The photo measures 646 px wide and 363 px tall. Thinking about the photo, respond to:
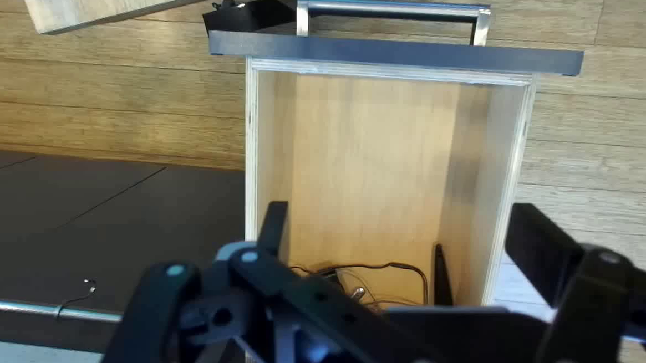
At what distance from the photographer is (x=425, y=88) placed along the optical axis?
0.451 m

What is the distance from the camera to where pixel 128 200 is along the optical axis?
1.041 metres

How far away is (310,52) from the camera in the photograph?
0.374 meters

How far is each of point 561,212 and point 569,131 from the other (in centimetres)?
24.9

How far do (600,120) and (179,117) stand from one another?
1282 mm

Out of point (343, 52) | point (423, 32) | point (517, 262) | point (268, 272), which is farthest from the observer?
point (423, 32)

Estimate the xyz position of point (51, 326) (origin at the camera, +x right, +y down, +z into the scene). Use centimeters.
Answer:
(-37.4, 20.0, 56.3)

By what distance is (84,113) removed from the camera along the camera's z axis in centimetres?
139.9

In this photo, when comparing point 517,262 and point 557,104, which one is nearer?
point 517,262

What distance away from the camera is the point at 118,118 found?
1391mm

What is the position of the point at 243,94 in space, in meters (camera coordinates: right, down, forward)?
(-0.257, -0.282, 1.313)

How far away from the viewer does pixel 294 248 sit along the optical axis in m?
0.529

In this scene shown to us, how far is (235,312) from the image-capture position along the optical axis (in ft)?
0.377

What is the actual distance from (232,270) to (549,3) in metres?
1.256

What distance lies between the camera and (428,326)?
93 mm

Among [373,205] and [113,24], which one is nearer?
[373,205]

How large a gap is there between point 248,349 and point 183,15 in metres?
1.336

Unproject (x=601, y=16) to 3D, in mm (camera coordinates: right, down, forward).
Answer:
(736, -436, 1076)

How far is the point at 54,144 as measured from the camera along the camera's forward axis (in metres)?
1.443

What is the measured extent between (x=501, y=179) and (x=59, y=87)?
1484 millimetres

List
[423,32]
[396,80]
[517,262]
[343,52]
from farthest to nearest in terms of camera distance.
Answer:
[423,32], [396,80], [343,52], [517,262]

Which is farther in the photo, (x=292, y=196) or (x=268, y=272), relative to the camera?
(x=292, y=196)

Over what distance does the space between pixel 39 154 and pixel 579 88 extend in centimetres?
168.0
